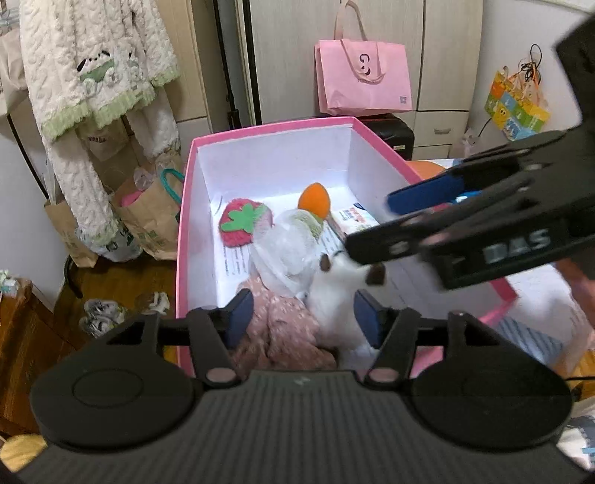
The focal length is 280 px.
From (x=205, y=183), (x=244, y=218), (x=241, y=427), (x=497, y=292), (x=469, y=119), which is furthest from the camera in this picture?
(x=469, y=119)

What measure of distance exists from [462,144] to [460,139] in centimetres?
5.0

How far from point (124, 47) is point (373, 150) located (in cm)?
76.9

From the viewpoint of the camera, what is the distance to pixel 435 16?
0.766 metres

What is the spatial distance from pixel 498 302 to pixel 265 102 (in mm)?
967

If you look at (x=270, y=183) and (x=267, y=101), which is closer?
(x=270, y=183)

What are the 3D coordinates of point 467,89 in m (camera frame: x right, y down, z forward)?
(0.795, -0.670, 1.025)

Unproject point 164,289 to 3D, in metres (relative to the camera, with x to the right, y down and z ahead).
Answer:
(-0.582, 0.252, 1.061)

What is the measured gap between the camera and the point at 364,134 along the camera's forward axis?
31.5 centimetres

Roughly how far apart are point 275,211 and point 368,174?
130 millimetres

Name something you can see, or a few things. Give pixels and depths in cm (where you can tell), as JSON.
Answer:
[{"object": "pink bag", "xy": [364, 81], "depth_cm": 82.0}, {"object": "red knitted strawberry", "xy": [243, 226], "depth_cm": 30.3}, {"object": "white plush toy", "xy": [334, 294], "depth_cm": 20.5}, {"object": "orange ball", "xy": [314, 201], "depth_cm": 32.3}, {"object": "white mesh puff", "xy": [284, 250]}, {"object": "pink flowered cloth", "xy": [286, 328], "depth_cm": 19.5}]

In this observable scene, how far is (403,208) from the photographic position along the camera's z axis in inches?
7.32

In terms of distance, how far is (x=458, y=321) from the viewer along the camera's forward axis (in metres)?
0.084

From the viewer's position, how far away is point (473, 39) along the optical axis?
841 mm

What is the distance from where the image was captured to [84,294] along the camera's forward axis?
1.035 m

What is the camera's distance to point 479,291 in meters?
0.169

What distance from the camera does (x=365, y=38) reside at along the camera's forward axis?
818 mm

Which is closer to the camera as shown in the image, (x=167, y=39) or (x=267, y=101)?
(x=167, y=39)
